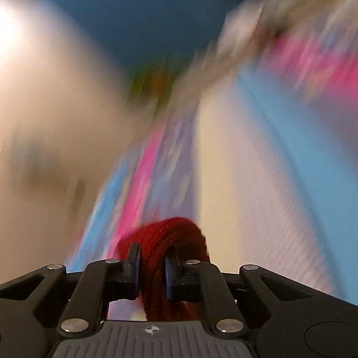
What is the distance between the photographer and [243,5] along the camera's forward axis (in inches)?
69.10

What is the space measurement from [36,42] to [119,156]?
1.139m

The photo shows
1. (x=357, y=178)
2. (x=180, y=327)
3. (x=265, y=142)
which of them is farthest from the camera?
(x=265, y=142)

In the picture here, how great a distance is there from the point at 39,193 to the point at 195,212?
1.664m

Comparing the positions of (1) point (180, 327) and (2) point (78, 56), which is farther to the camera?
(2) point (78, 56)

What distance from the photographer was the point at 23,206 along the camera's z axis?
1.637 metres

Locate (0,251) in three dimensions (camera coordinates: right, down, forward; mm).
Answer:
(-1104, 451, 1322)

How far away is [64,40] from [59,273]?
215.0 cm

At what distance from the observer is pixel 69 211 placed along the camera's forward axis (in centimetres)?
197.1

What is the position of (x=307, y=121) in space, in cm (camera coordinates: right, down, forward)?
(27.3, -12.0, 50.3)

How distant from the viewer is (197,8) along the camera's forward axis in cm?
182.7

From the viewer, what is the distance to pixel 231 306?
0.066 meters

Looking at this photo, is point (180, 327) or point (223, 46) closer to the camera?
point (180, 327)

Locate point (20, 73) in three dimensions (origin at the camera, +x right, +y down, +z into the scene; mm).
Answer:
(-1175, -815, 1619)

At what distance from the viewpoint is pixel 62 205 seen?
1940mm

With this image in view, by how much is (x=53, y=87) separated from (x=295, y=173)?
1.794 metres

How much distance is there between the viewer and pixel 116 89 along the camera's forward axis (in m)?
1.946

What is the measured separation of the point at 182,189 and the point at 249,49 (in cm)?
122.8

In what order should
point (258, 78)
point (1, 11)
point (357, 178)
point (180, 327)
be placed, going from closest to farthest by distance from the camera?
point (180, 327) → point (357, 178) → point (258, 78) → point (1, 11)

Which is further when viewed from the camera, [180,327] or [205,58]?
[205,58]

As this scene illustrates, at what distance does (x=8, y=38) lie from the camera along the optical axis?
1557 mm

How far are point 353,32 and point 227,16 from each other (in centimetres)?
148.9

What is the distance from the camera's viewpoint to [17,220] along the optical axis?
5.041 ft
